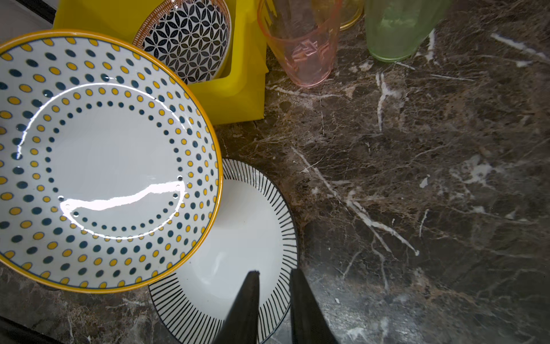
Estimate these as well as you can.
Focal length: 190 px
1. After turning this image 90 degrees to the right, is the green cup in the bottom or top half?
bottom
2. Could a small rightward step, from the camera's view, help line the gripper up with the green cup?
yes
